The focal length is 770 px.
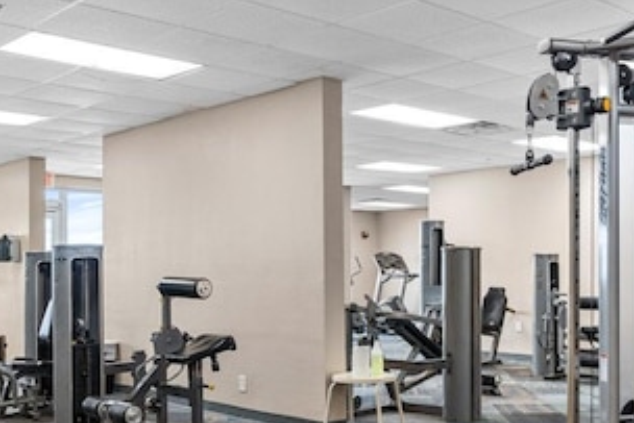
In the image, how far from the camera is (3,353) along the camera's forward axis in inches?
371

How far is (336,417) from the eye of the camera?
5.78 meters

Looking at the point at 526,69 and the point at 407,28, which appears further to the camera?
the point at 526,69

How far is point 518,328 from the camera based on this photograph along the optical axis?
1088 cm

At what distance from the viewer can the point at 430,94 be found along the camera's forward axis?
6770mm

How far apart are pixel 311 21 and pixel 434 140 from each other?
4.42m

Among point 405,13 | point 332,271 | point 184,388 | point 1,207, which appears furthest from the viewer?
point 1,207

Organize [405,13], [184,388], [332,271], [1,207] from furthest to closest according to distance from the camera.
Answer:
[1,207]
[184,388]
[332,271]
[405,13]

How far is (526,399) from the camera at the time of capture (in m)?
7.44

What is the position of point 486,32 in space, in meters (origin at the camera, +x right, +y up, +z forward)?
(1.09, 1.14, 5.07)

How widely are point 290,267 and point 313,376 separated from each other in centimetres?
88

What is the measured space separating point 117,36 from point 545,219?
7131 millimetres

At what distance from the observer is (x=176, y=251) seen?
743 centimetres

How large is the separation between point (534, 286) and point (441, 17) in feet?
18.3

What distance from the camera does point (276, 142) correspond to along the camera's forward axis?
641 centimetres

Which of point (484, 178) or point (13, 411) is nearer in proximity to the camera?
point (13, 411)

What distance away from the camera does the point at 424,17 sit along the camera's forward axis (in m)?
4.79

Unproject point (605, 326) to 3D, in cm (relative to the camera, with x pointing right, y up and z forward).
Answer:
(118, -47, 310)

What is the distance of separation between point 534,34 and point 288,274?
100 inches

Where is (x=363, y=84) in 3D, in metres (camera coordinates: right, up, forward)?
(0.38, 1.01, 6.34)

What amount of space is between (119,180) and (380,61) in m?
3.71

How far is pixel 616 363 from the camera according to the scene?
10.1ft

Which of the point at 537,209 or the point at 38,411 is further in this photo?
the point at 537,209
